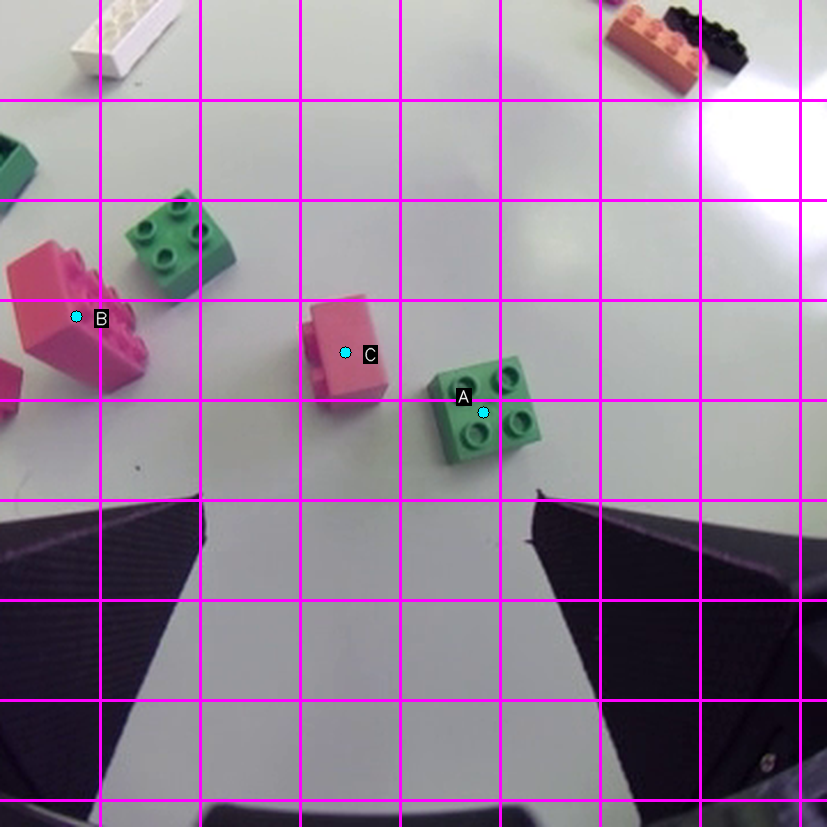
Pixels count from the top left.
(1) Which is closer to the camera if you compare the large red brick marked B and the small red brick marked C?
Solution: large red brick
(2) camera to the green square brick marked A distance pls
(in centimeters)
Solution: 17.4
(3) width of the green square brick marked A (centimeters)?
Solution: 3.3
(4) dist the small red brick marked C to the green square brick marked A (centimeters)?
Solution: 5.1
